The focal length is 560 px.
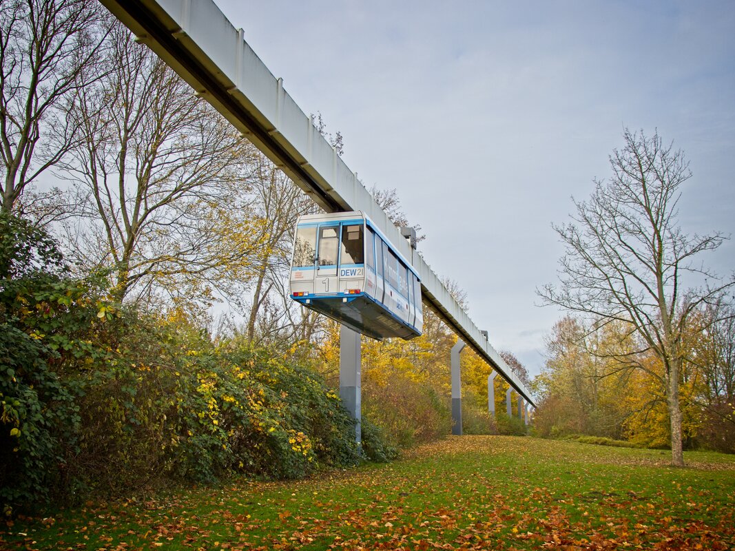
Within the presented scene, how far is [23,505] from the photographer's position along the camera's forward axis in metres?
7.03

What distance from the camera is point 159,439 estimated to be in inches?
362

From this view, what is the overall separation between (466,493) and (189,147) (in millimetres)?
12002

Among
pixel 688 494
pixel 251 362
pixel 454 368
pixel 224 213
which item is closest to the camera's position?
pixel 688 494

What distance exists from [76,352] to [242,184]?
419 inches

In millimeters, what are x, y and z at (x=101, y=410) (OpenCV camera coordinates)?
(-3903, 1979, 8270)

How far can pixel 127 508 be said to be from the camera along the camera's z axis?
8.10 meters

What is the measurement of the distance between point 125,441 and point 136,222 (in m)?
8.69

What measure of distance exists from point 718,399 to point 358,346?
821 inches

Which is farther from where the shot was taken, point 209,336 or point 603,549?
point 209,336

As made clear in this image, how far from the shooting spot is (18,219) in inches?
322

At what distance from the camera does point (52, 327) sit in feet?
24.8

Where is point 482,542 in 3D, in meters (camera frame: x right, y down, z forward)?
(1.45, 3.36, 7.08)

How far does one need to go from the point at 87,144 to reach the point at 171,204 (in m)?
2.62

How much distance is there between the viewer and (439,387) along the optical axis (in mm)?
39889

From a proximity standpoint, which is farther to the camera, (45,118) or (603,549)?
(45,118)

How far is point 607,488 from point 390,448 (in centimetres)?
815

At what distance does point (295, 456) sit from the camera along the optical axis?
1315 cm

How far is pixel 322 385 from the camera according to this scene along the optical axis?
16.8 metres

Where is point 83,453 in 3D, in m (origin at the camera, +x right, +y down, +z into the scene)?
(-4.08, 2.56, 8.08)

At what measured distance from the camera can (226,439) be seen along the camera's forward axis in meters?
11.3

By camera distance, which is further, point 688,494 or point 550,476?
point 550,476

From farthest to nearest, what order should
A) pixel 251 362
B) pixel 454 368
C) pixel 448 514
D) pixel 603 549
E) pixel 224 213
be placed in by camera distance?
pixel 454 368, pixel 224 213, pixel 251 362, pixel 448 514, pixel 603 549
